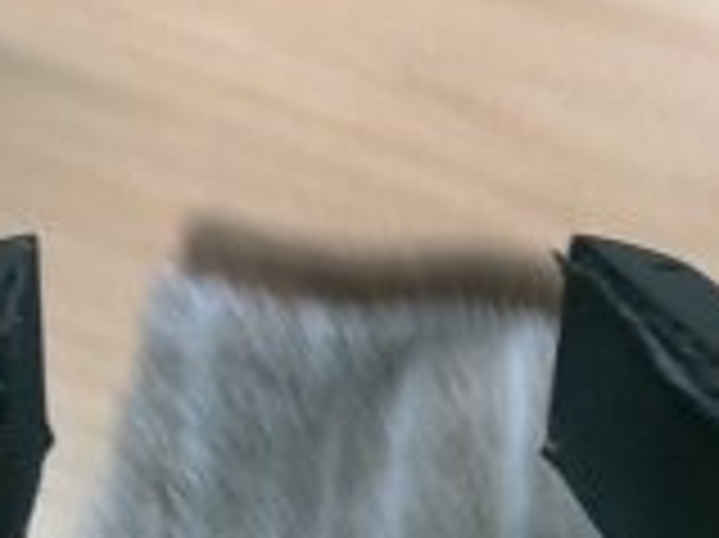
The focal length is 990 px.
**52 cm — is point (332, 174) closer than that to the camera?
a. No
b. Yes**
b. Yes

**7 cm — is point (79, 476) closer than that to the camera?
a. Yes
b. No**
b. No

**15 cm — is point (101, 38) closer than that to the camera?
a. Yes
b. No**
b. No

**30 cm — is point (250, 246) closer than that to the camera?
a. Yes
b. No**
a. Yes

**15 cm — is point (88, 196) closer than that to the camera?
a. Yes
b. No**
b. No

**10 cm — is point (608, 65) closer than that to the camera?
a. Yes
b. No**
b. No

